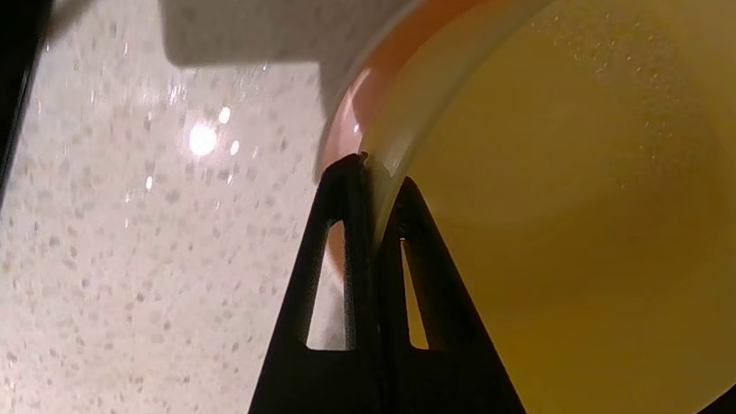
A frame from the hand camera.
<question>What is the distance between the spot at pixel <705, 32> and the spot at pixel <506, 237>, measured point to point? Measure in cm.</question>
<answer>Around 8.0 centimeters.</answer>
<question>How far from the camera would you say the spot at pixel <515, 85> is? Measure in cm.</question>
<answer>Around 17.4 centimeters.</answer>
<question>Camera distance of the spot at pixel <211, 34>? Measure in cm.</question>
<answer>Around 16.8 centimeters.</answer>
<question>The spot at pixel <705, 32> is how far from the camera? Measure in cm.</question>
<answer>Around 15.7 centimeters.</answer>
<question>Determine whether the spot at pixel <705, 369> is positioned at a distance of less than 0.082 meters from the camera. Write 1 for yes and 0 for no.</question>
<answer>0</answer>
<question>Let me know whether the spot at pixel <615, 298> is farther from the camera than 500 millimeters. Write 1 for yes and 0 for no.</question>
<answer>0</answer>
